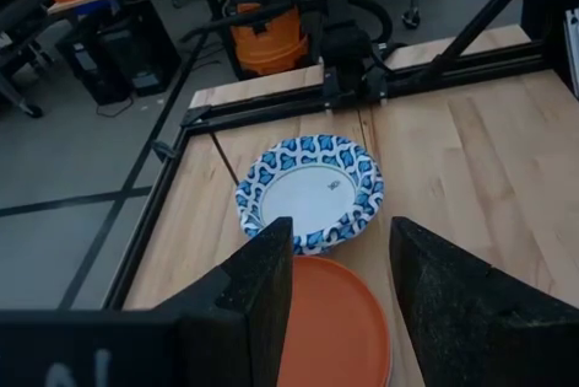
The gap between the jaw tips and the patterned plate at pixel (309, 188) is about 44.3cm.
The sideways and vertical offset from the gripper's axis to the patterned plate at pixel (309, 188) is 1.5cm to the left and 15.7cm down.
